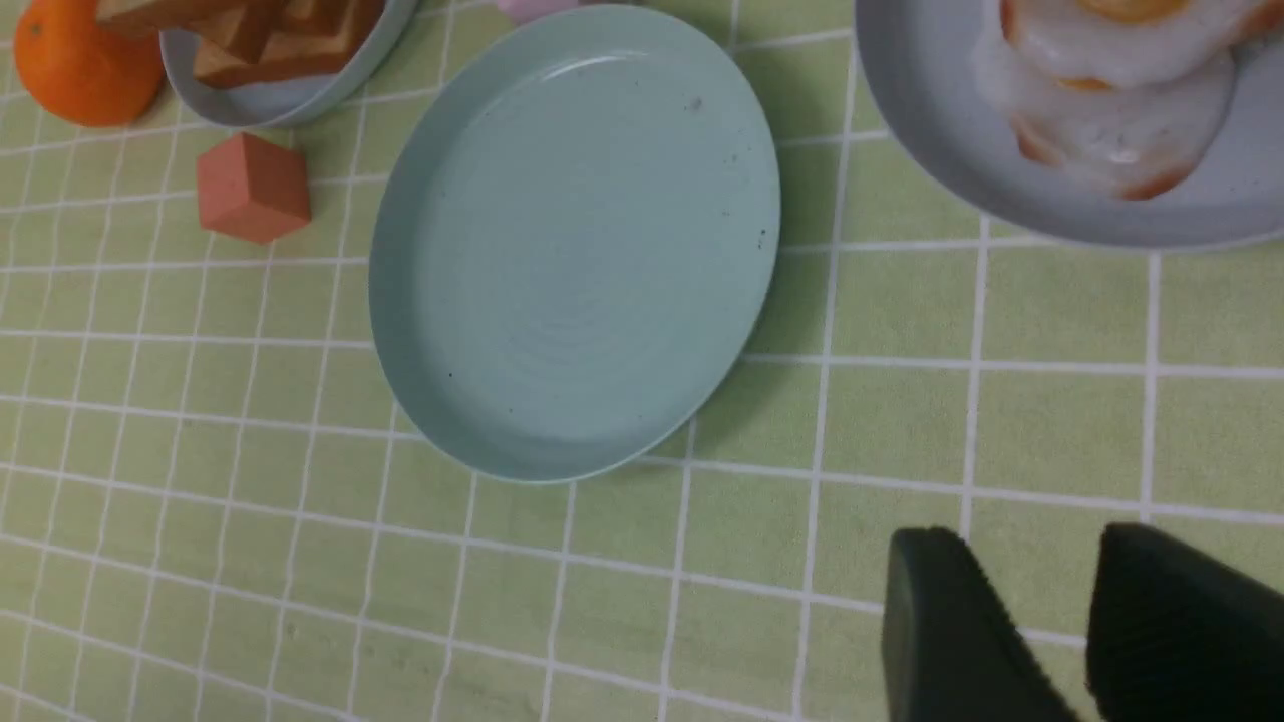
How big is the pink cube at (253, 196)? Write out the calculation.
Physical span ≈ 5.2 cm
Edges: (250, 136), (256, 243)
Apparent span = √((256 − 250)² + (243 − 136)²) = 107 px
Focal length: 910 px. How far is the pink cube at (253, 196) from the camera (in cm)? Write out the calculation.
Distance = focal length × physical span ÷ apparent span = 910 × 5.2 ÷ 107 = 44.2 cm
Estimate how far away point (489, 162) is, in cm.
39.4
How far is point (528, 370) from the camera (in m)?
0.367
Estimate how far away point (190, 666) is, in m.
0.435
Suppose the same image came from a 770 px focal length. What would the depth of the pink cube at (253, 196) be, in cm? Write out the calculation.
Distance = focal length × physical span ÷ apparent span = 770 × 5.2 ÷ 107 = 37.4 cm
